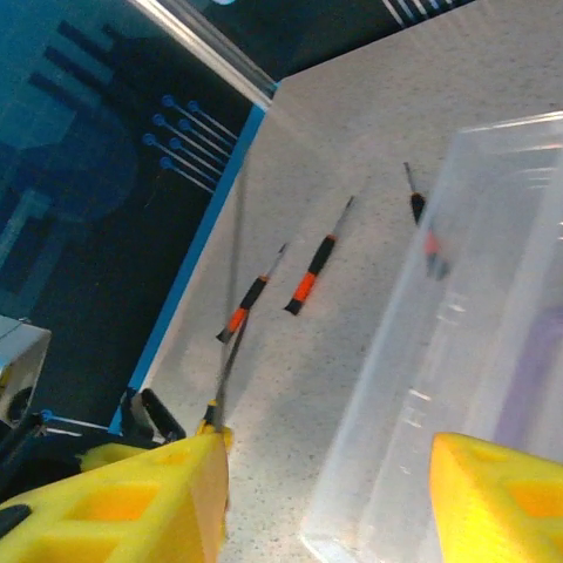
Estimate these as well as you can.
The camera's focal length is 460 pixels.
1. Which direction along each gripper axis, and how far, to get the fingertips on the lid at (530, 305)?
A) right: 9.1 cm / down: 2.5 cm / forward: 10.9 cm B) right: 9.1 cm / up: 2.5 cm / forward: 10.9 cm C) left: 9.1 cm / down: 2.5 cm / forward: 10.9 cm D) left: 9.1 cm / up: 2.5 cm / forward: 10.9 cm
A
